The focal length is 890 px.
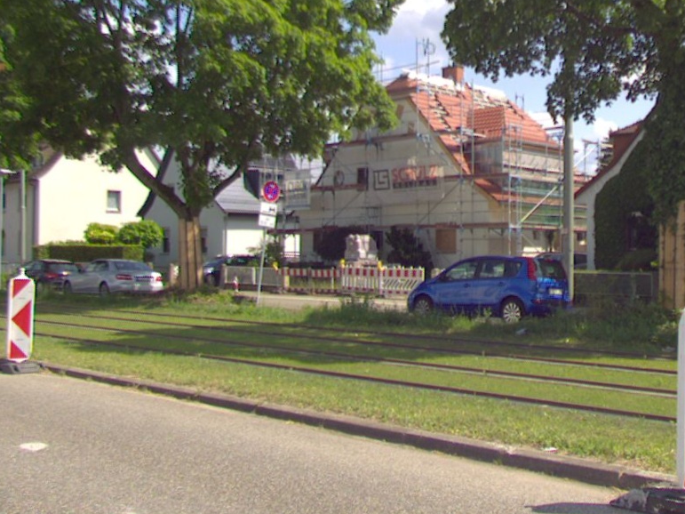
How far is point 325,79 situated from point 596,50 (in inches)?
389

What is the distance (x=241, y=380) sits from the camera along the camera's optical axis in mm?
10895

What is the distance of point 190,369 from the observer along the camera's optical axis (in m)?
12.2

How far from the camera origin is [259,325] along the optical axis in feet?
67.4

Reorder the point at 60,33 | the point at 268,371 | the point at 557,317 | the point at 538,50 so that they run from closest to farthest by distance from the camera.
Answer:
the point at 268,371
the point at 557,317
the point at 538,50
the point at 60,33

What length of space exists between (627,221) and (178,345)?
18.4 metres

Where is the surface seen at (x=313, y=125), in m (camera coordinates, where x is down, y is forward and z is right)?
(-4.76, 33.47, -1.00)

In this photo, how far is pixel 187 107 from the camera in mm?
24558

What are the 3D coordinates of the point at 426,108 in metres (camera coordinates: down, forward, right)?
(-6.63, 40.52, 3.90)

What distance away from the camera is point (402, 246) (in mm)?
38199

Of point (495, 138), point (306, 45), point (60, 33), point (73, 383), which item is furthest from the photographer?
point (495, 138)

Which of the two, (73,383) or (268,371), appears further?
(268,371)

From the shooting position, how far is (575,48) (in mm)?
17874

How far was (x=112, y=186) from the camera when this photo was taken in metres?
67.1

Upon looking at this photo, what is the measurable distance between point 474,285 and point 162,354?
25.5ft

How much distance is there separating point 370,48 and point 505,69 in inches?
410

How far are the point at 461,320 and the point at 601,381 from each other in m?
7.12

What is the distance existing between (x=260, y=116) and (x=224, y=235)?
74.9 feet

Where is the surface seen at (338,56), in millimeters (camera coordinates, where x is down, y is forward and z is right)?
(-6432, 29367, -85)

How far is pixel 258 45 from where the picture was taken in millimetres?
27221

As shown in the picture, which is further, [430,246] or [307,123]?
[430,246]

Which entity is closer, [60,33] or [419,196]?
[60,33]

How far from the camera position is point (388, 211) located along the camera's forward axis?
4130cm
